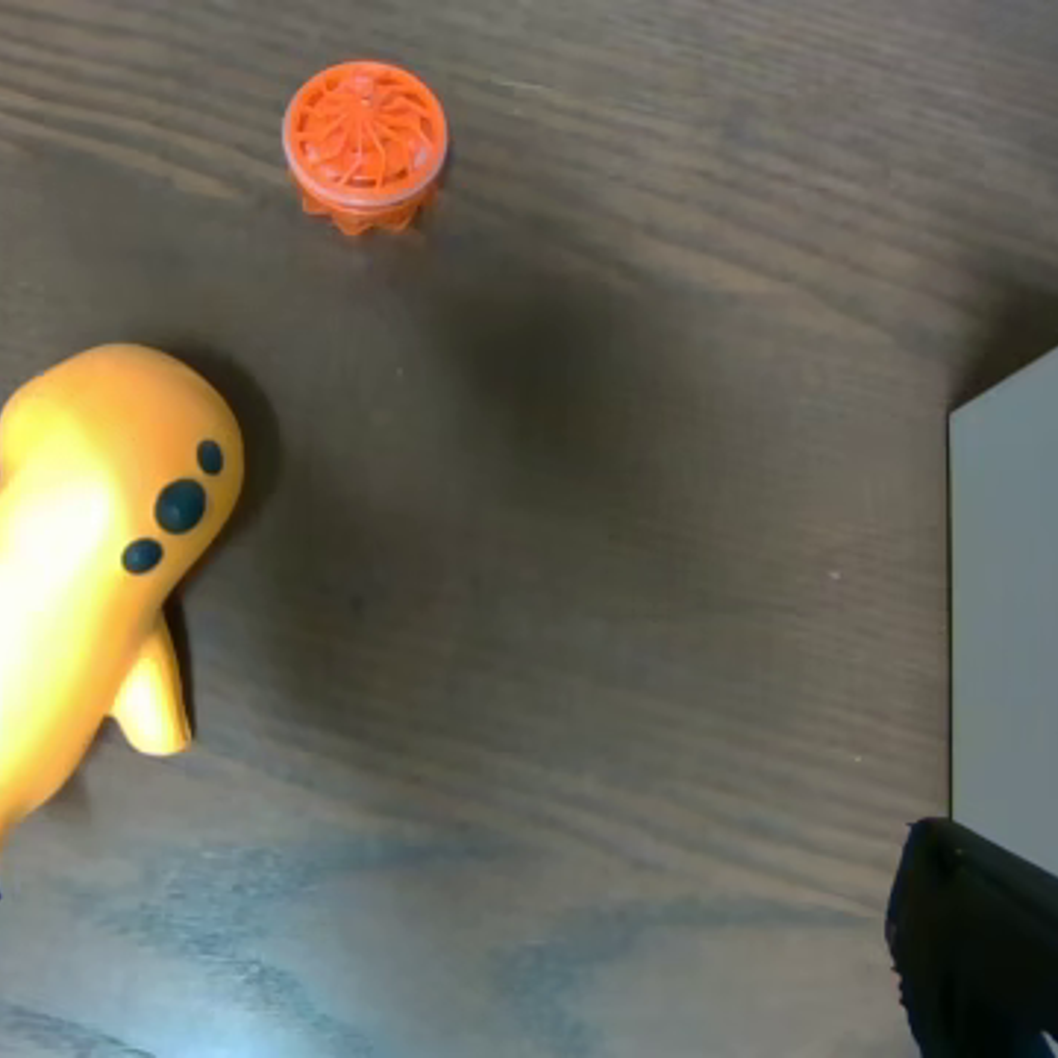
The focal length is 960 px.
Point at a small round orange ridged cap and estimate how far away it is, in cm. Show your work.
Position in the image: (365, 119)
Opposite edges: (355, 61), (376, 225)
Size in the image = sqrt((376 - 355)**2 + (225 - 61)**2) = 165 px
Actual size ~ 5.3 cm
Distance = focal length * actual size / size in the image = 960 * 5.3 / 165 = 30.8 cm
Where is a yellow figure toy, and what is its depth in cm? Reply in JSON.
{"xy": [4, 648], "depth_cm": 21.8}
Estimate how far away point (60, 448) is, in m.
0.23
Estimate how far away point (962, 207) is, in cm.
33.4
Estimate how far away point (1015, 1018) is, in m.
0.08
